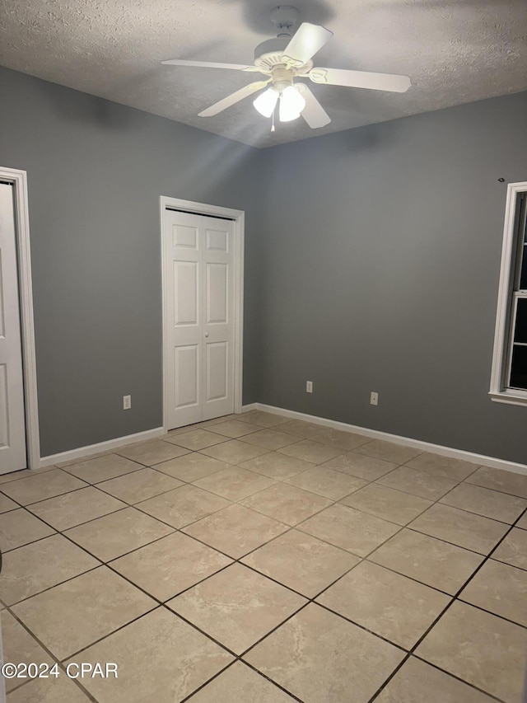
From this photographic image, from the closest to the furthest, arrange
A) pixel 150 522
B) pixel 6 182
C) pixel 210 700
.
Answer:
pixel 210 700, pixel 150 522, pixel 6 182

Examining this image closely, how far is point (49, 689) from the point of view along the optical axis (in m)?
1.64

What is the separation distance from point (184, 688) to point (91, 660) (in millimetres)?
372

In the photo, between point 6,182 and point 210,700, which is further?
point 6,182

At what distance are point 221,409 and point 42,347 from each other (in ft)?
6.54

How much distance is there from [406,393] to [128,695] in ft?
10.2

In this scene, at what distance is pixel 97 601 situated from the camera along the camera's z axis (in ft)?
6.84

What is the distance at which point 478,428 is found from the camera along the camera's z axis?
12.3ft

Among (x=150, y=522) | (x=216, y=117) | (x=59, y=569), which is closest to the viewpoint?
(x=59, y=569)

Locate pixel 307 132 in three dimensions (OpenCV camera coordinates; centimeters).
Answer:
(39, -196, 438)

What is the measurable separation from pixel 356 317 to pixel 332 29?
2.34m

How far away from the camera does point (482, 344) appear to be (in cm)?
370

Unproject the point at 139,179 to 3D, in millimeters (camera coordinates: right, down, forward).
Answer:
(-999, -1388, 3951)

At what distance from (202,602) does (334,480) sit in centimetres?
153

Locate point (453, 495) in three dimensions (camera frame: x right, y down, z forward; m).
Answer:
(1.24, 0.94, 3.19)

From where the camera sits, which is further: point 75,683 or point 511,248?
point 511,248

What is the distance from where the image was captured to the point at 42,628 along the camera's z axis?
1917 millimetres

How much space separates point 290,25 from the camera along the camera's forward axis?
253 cm

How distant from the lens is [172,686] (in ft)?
5.42

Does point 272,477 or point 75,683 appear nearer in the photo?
point 75,683

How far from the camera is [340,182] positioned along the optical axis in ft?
14.5

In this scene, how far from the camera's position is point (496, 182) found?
354 cm

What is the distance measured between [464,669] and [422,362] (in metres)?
2.57
